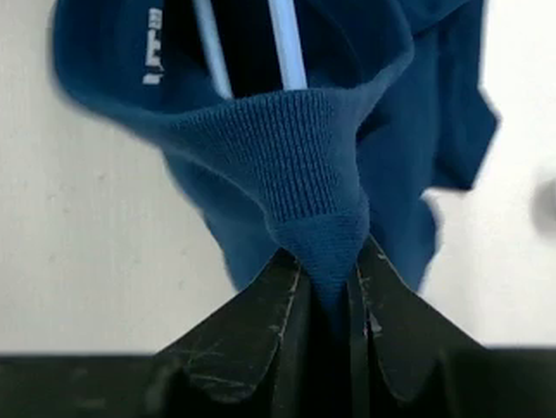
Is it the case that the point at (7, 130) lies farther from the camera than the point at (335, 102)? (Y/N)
Y
